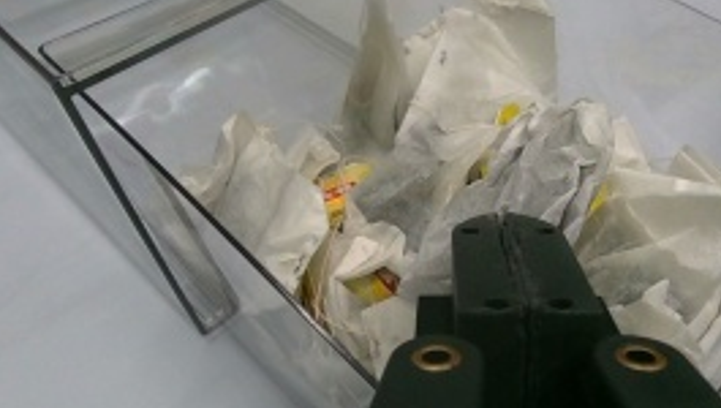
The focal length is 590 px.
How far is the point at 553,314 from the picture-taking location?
0.075 metres

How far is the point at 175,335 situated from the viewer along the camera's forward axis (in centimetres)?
21.8

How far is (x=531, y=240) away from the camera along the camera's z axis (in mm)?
101

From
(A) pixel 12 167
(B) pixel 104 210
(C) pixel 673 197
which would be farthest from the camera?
(A) pixel 12 167

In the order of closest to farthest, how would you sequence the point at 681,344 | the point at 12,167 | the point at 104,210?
the point at 681,344, the point at 104,210, the point at 12,167

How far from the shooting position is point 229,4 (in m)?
0.152

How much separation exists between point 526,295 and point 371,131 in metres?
0.136

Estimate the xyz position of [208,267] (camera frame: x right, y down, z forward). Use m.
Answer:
(-0.045, 0.019, 0.183)

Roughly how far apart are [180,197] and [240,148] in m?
0.070

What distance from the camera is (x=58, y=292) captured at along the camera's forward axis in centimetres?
23.4

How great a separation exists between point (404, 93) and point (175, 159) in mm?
123

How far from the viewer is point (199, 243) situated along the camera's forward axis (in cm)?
15.8

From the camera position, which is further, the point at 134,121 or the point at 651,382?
the point at 134,121

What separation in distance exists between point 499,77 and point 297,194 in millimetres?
83

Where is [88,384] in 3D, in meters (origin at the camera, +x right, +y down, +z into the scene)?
(-0.090, 0.061, 0.209)

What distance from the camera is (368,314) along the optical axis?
0.153 meters

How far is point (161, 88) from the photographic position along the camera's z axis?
305mm

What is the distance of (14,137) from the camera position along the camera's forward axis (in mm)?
293

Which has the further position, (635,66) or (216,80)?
(216,80)

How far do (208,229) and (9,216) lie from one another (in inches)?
6.84

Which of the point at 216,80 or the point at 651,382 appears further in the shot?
the point at 216,80

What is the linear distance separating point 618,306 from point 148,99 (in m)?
0.241

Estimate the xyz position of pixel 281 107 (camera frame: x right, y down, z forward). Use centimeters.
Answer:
(-3.6, -4.6, 29.2)
